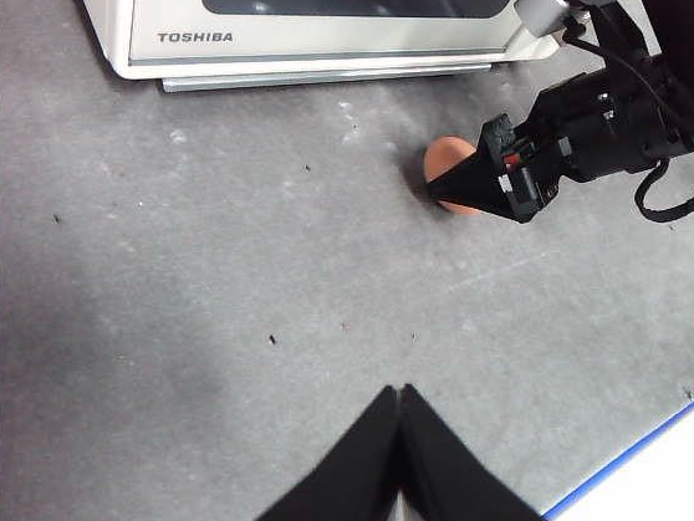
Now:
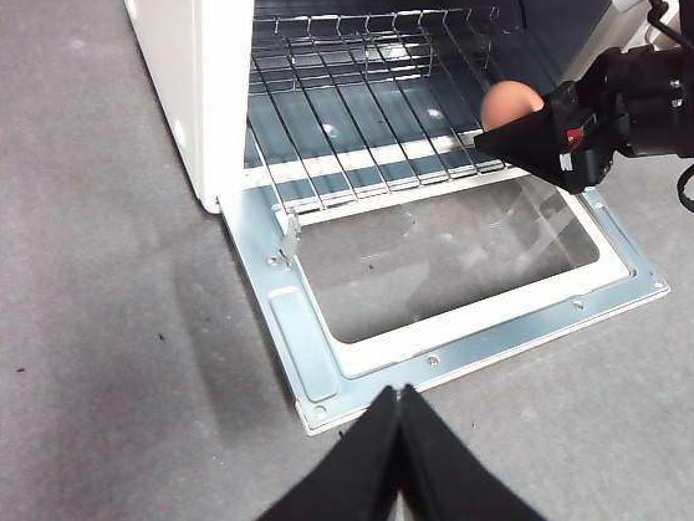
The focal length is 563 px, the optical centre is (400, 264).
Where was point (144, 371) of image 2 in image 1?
[35, 255]
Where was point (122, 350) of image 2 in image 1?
[7, 229]
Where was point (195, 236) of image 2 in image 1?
[101, 110]
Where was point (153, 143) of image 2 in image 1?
out of view
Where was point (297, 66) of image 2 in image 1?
out of view
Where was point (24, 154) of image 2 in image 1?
out of view
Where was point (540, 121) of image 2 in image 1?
moved
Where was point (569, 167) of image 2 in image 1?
moved
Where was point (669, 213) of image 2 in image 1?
hidden
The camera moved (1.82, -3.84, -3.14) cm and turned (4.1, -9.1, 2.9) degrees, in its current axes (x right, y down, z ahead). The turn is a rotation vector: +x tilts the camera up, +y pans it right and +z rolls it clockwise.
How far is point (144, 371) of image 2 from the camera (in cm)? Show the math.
Match in image 1: (35, 255)
Lens distortion: small
With the camera's turn undone = (35, 255) rotated by (-4.1, 9.1, -2.9) degrees = (151, 309)
Disparity in y = 309 − 371 = -62 px
Pixels from centre = 309 − 264 = 45 px
Depth = (focal length × move down − pixels from centre × move ahead) / disparity = (563 × (-3.84) − 45 × (-3.14)) / (-62) = (-2161.92 − (-141.3)) / (-62) = -2020.62 / (-62) = 32.6 cm
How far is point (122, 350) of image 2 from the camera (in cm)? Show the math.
Match in image 1: (7, 229)
Lens distortion: small
With the camera's turn undone = (7, 229) rotated by (-4.1, 9.1, -2.9) degrees = (128, 287)
Disparity in y = 287 − 350 = -63 px
Pixels from centre = 287 − 264 = 23 px
Depth = (focal length × move down − pixels from centre × move ahead) / disparity = (563 × (-3.84) − 23 × (-3.14)) / (-63) = (-2161.92 − (-72.22)) / (-63) = -2089.7 / (-63) = 33.2 cm
